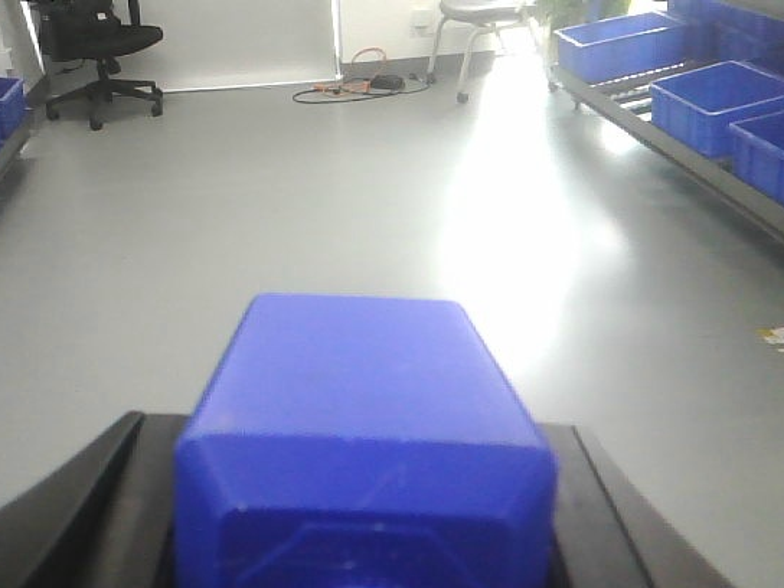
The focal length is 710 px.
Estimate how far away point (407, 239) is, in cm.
239.1
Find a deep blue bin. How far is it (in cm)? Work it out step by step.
Position in the image: (366, 471)
Opposite edges: (176, 493), (552, 493)
Apparent size = 552 − 176 = 376 px
Physical size ≈ 4.2 cm
Depth = focal length × physical size ÷ apparent size = 710 × 4.2 ÷ 376 = 7.9 cm
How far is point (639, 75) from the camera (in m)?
3.090
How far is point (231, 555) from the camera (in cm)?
7.4
